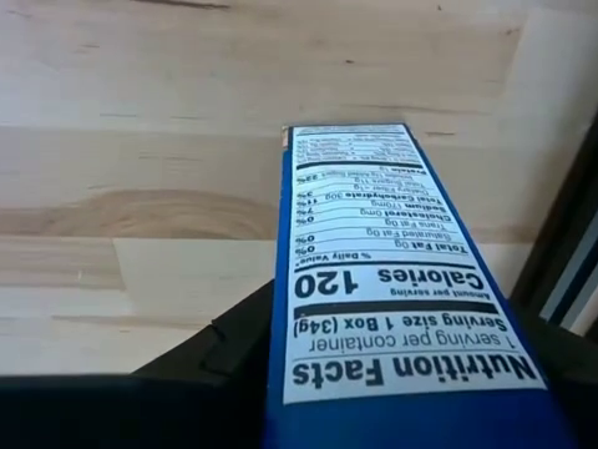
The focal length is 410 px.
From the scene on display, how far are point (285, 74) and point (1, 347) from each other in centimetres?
19.0

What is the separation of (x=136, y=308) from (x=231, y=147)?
96mm

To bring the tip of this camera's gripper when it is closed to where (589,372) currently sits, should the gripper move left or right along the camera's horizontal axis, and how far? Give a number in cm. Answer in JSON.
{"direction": "right", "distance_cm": 2.1}

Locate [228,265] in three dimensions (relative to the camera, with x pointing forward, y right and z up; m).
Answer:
(0.177, -0.030, -0.017)

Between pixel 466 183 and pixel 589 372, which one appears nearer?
pixel 589 372

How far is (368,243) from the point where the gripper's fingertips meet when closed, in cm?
3.0

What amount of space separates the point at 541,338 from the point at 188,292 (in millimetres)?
151

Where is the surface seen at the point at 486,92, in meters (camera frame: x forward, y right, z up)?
(0.132, 0.064, 0.045)

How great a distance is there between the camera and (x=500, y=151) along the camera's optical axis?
146 millimetres

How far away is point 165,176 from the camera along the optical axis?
151 mm

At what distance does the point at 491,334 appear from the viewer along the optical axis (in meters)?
0.06

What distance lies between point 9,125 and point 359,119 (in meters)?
0.11

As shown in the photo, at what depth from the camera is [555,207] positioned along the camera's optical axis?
0.16 meters

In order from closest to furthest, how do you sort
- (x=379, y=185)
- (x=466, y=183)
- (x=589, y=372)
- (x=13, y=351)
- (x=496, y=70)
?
(x=589, y=372) → (x=379, y=185) → (x=496, y=70) → (x=466, y=183) → (x=13, y=351)

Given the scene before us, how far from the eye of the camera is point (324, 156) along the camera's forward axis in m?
0.12

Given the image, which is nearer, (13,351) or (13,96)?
(13,96)

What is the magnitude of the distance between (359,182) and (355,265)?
0.03m

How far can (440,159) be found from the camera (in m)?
0.15

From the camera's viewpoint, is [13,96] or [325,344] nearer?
[325,344]

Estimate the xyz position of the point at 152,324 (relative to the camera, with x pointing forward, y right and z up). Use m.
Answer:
(0.200, -0.069, -0.048)

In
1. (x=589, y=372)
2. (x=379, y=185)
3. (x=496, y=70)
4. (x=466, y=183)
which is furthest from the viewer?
(x=466, y=183)

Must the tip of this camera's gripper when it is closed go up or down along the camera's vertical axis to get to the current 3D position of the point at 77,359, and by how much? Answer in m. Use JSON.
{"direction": "down", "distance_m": 0.049}

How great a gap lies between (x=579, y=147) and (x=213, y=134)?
0.441 ft

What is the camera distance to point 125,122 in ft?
0.46

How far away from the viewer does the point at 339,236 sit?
0.09 metres

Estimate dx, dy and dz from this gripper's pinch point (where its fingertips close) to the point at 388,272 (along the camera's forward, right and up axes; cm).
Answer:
(-3.3, -0.4, 1.0)

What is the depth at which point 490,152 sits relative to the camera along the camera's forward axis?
0.480ft
